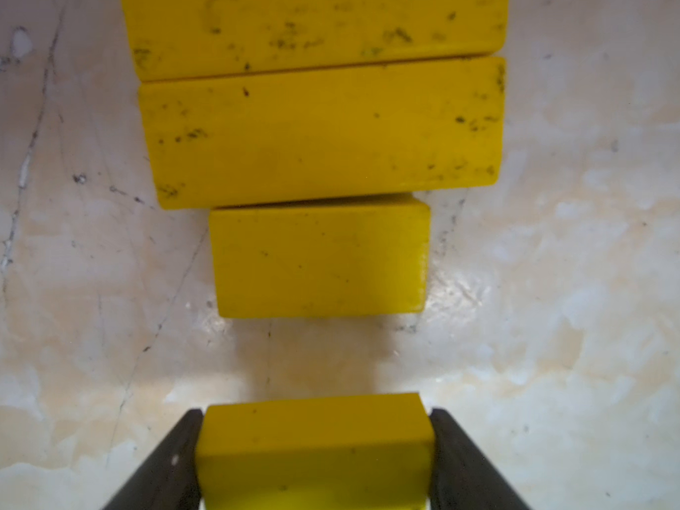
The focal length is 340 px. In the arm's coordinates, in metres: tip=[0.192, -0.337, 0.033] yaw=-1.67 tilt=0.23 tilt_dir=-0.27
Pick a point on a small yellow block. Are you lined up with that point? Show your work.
Small yellow block: at (311, 465)
Spot straight below the gripper: (313, 430)
Error right in the image ≈ -0.001 m
Error up in the image ≈ 0.002 m
Image right, in the arm's axes = (cos(yaw), sin(yaw)) = (cos(-1.67), sin(-1.67)) = (-0.099, -0.995)
Image up, in the arm's axes = (-sin(yaw), cos(yaw)) = (0.995, -0.099)
Move = error right · image right + error up · image up = -0.001 · (-0.099, -0.995) + 0.002 · (0.995, -0.099) = (0.002, 0.001) m
Target = tip + move = (0.192, -0.337) + (0.002, 0.001) = (0.194, -0.336) m
Length of the move = √(0.002² + 0.001²) = 0.002 m
Lined up (within 0.02 m)? 0.002 < 0.02, so yes
